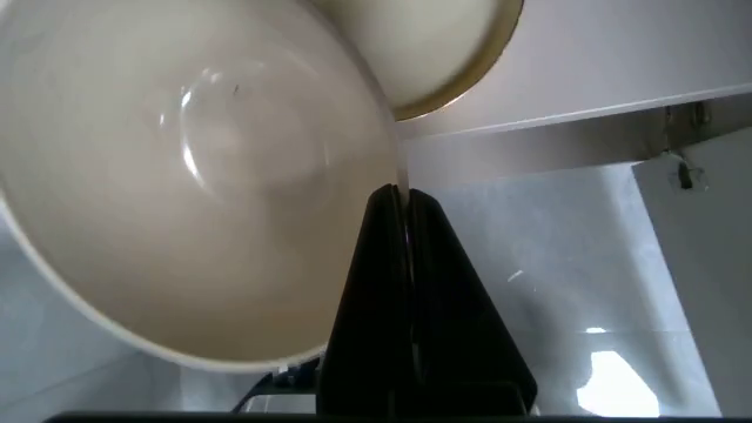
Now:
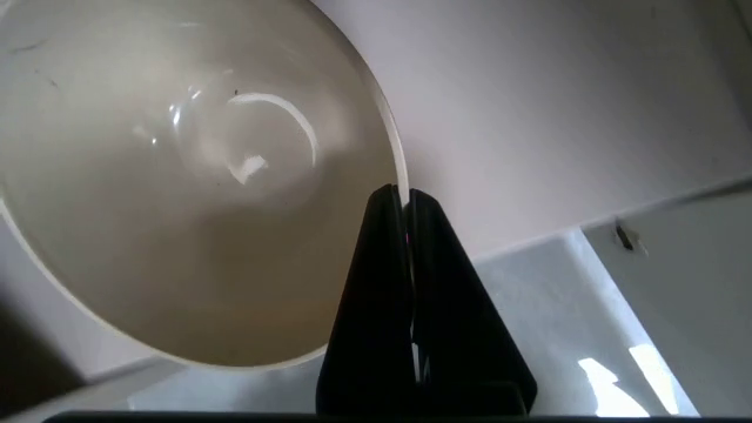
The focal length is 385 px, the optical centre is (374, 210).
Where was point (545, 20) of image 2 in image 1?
out of view
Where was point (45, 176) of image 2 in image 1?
out of view
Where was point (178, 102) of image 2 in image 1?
out of view
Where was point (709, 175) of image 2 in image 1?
out of view
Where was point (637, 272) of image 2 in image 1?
[688, 211]
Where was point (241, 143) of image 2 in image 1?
out of view
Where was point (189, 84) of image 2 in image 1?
out of view
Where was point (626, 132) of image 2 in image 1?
out of view
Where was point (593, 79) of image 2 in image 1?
out of view
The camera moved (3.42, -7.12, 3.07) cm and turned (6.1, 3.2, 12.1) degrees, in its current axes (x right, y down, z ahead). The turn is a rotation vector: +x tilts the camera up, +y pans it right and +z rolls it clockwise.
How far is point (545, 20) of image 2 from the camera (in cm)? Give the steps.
Match in image 1: out of view, so can't triangulate
Depth: about 19.3 cm
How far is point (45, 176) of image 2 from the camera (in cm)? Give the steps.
Match in image 1: out of view, so can't triangulate
Depth: about 15.1 cm
